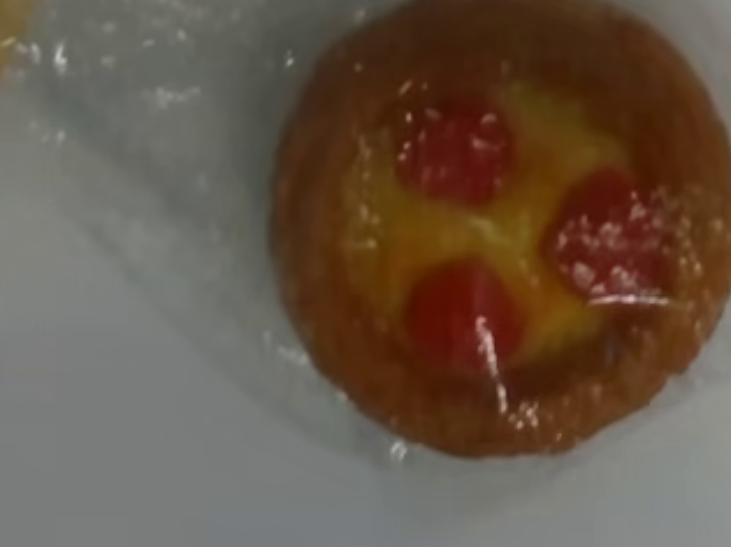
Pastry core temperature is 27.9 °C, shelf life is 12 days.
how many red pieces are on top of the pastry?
Three red pieces
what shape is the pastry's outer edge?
The pastry's outer edge is round.
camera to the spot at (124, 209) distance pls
246 mm.
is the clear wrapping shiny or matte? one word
Shiny
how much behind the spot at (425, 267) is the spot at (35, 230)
37 mm.
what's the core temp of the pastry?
27.9 °C
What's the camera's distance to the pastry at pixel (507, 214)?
209 mm.
